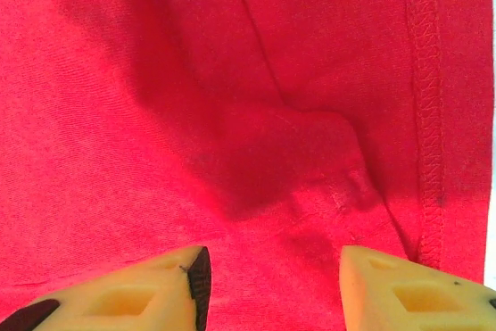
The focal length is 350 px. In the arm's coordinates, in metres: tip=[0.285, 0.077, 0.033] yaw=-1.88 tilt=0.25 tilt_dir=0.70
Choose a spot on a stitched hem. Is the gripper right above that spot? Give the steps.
Stitched hem: pixel (425, 91)
Where the gripper would land: (286, 223)
Error right in the picture ~ 0.038 m
Error up in the picture ~ 0.043 m
Picture right, in the arm's axes = (cos(yaw), sin(yaw)) = (cos(-1.88), sin(-1.88)) = (-0.304, -0.953)
Picture up, in the arm's axes = (-sin(yaw), cos(yaw)) = (0.953, -0.304)
Move = error right * picture right + error up * picture up = 0.038 * (-0.304, -0.953) + 0.043 * (0.953, -0.304) = (0.029, -0.049) m
New position = tip + move = (0.285, 0.077) + (0.029, -0.049) = (0.314, 0.028) m
Length of the move = sqrt(0.029**2 + (-0.049)**2) = 0.057 m
Lined up (within 0.02 m)? 0.057 >= 0.02, so no
